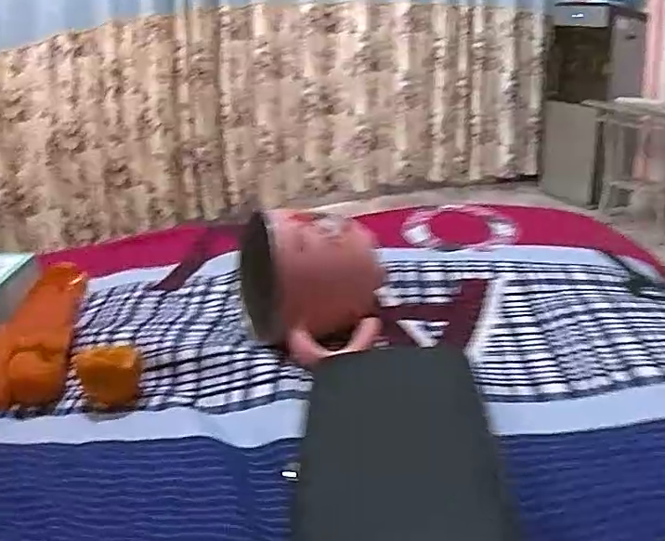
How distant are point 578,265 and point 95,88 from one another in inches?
87.67

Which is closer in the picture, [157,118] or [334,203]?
[157,118]

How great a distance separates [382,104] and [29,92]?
1574mm

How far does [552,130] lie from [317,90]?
3.868 ft

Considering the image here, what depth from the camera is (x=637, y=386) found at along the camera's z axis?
25.0cm

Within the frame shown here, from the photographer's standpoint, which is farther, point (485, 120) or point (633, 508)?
point (485, 120)

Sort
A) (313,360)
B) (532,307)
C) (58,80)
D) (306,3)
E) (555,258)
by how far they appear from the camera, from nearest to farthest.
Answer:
(313,360) < (532,307) < (555,258) < (58,80) < (306,3)

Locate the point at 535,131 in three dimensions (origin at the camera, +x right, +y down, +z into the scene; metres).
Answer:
(1.028, -0.773, 2.864)

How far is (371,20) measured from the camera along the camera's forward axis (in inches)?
97.04

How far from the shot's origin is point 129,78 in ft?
7.102

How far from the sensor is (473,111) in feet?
9.037

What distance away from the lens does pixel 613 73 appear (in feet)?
7.713

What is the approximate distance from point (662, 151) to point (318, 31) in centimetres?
159.6

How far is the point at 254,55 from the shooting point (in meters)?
2.336

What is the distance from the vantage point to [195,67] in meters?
2.256

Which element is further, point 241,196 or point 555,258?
point 241,196

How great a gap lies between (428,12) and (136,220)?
159.2 cm

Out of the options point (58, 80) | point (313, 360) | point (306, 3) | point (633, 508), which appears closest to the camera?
point (633, 508)

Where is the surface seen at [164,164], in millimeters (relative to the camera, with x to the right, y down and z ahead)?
(-718, -468, 2344)

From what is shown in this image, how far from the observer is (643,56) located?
236.9 cm

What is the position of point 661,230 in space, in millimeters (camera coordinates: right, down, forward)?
(1389, -231, 2186)

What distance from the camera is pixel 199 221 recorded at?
8.178ft

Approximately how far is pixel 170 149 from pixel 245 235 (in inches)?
84.38
